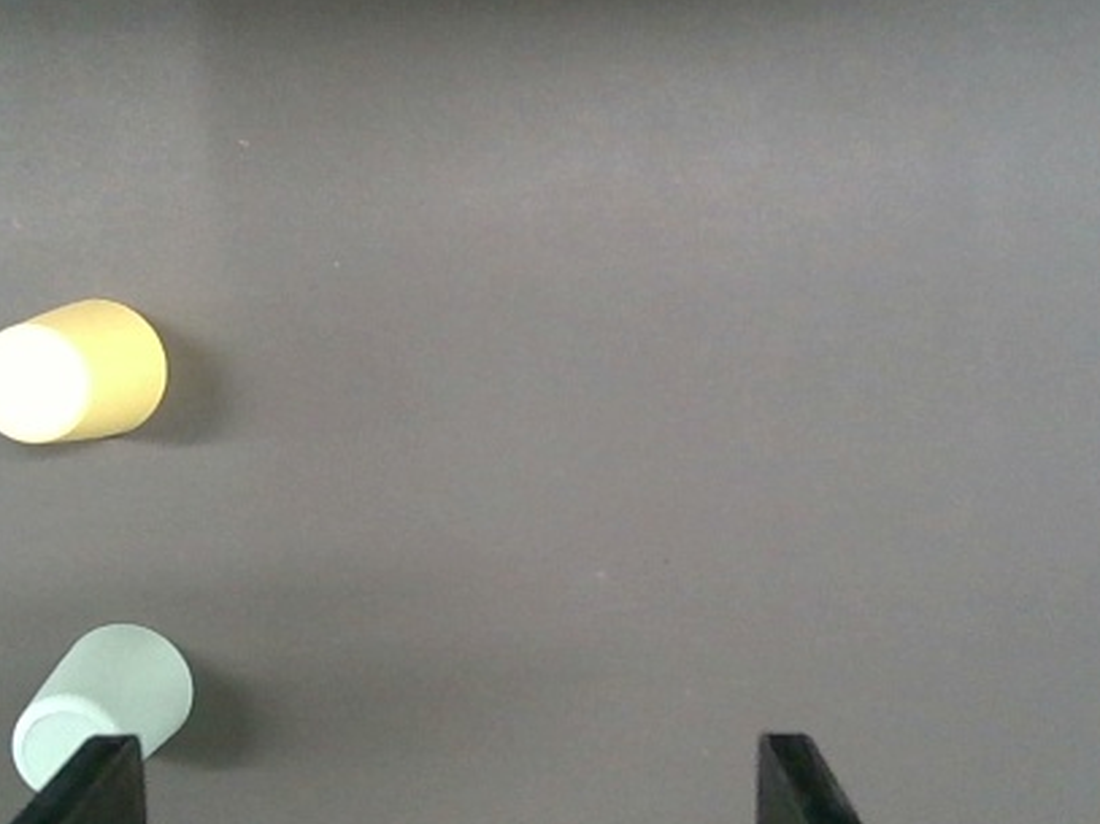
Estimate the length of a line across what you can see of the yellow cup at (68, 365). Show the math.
Physical size: about 6.5 cm
Endpoints: (61, 309), (77, 437)
Apparent size = sqrt((77 - 61)^2 + (437 - 309)^2) = 129 px
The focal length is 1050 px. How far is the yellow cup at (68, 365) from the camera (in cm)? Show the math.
Distance = focal length * physical size / apparent size = 1050 * 6.5 / 129 = 52.9 cm
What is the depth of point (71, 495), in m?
0.587
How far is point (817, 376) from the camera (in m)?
0.583
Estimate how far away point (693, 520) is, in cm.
59.2
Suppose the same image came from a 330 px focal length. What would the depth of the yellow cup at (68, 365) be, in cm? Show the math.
Distance = focal length * physical size / apparent size = 330 * 6.5 / 129 = 16.6 cm
